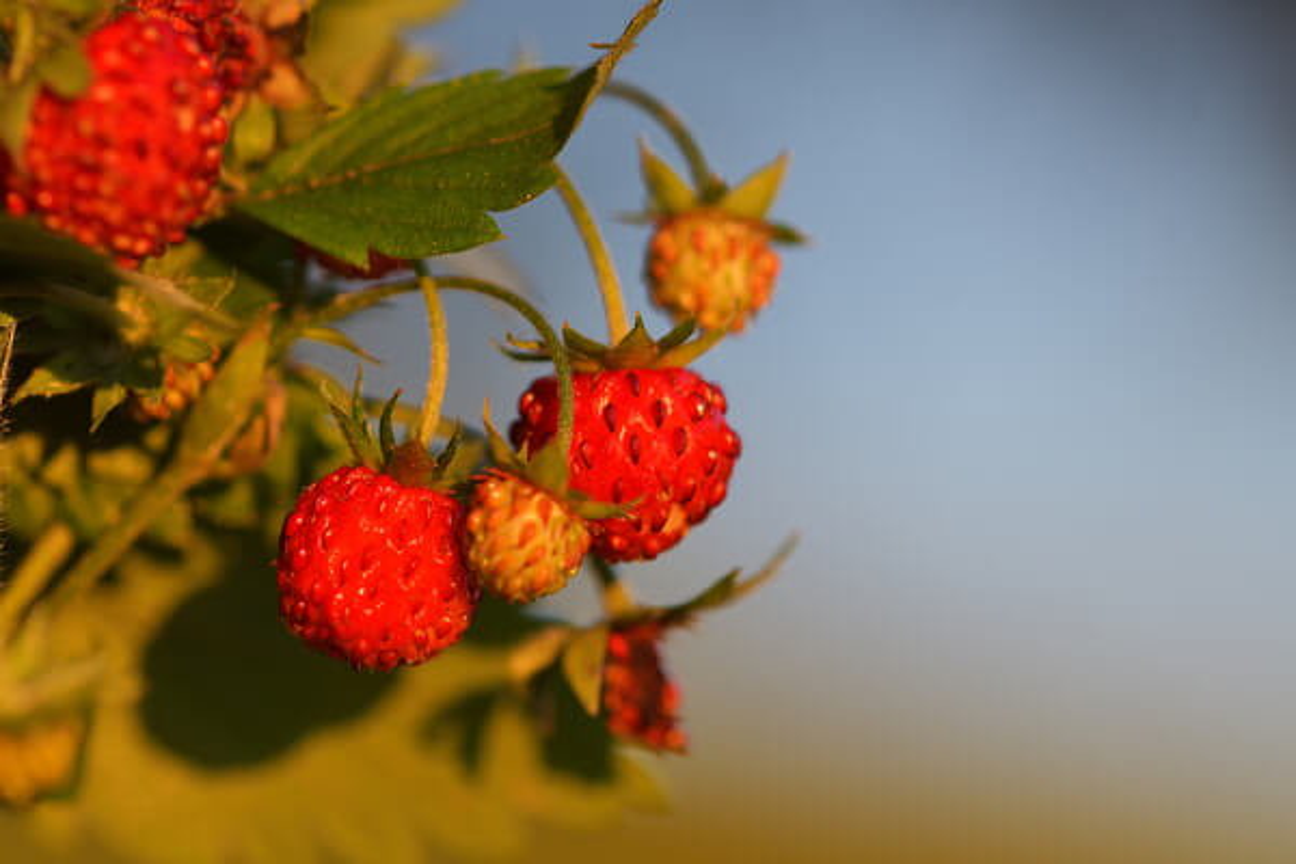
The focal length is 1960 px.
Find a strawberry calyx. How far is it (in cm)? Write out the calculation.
Position in the image: (627, 348)
Endpoints: (506, 353), (726, 333)
Span in the image = √((726 - 506)² + (353 - 333)²) = 221 px
True span ≈ 1.3 cm
Depth = focal length × true span / span in the image = 1960 × 1.3 / 221 = 11.5 cm
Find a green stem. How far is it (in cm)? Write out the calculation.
Position in the image: (433, 357)
Endpoints: (422, 262), (430, 443)
Span in the image = √((430 - 422)² + (443 - 262)²) = 181 px
True span ≈ 1.1 cm
Depth = focal length × true span / span in the image = 1960 × 1.1 / 181 = 11.9 cm
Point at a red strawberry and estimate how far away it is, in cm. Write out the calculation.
Position in the image: (640, 452)
Endpoints: (532, 383), (716, 504)
Span in the image = √((716 - 532)² + (504 - 383)²) = 220 px
True span ≈ 1.3 cm
Depth = focal length × true span / span in the image = 1960 × 1.3 / 220 = 11.6 cm
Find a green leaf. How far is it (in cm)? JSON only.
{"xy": [227, 398], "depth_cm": 11.2}
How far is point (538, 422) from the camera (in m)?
0.114
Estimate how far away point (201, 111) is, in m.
0.096
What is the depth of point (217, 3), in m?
0.105
